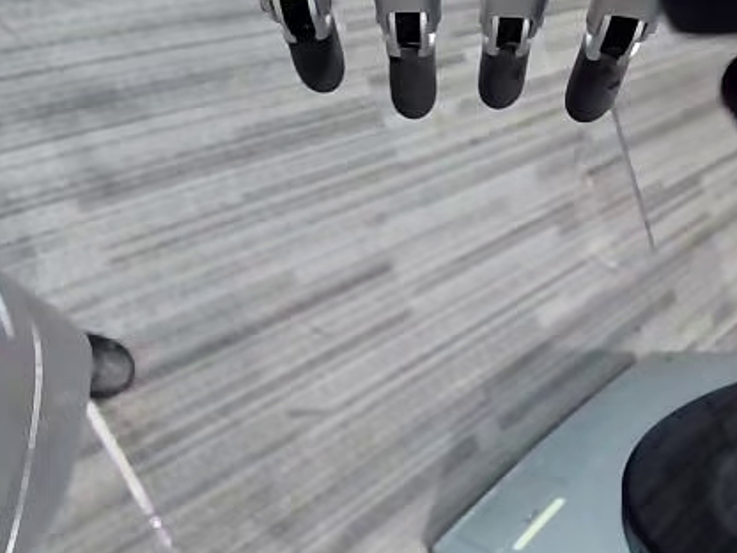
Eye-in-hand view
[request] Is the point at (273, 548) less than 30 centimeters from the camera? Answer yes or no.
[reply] no
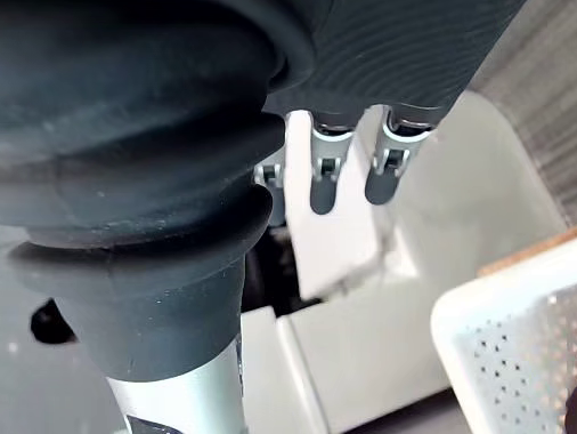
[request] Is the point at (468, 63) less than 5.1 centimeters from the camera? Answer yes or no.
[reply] no
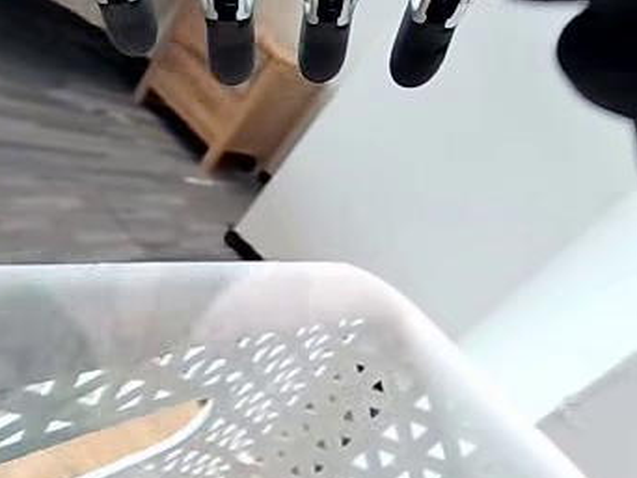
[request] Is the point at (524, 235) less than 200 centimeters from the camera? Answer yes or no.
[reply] yes
